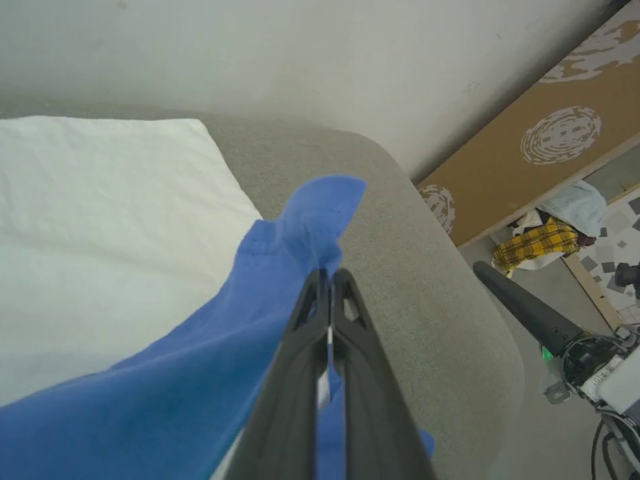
What's the depth to the spot at pixel (x=182, y=129)? Give it in m. Reply in plain English.
In camera coordinates, the spot at pixel (x=182, y=129) has a depth of 0.322 m.
What's the depth to the garment at pixel (x=51, y=220)? Give it in m. Reply in plain English.
In camera coordinates, the garment at pixel (x=51, y=220) has a depth of 0.216 m.
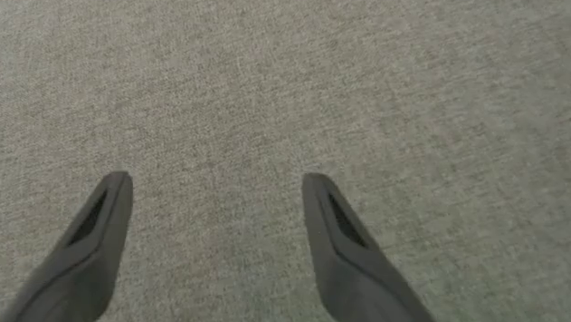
What's the depth to the spot at pixel (x=153, y=181)? Give it in m. Reply in plain English.
In camera coordinates, the spot at pixel (x=153, y=181) has a depth of 0.139 m.
What's the depth to the spot at pixel (x=122, y=73)? Give it in m. Reply in plain English.
In camera coordinates, the spot at pixel (x=122, y=73) has a depth of 0.164 m.
